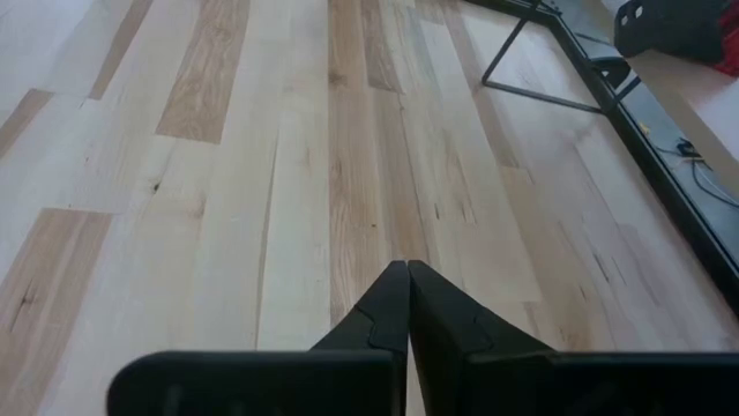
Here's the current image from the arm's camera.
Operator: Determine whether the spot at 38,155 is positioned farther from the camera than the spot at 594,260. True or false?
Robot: False.
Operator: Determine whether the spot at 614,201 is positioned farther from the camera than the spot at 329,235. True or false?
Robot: True.
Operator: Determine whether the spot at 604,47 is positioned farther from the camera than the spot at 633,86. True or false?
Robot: True.
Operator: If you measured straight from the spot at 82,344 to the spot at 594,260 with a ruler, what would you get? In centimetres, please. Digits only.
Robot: 38.8
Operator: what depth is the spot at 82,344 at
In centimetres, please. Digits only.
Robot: 19.1
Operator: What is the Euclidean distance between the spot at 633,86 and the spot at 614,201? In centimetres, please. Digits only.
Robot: 19.4
